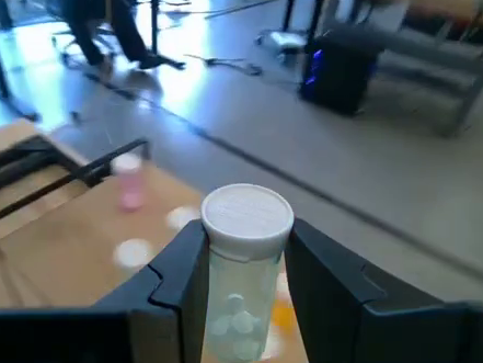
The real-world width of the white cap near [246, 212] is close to 1.0 inches.
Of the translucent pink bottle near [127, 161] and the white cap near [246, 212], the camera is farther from the translucent pink bottle.
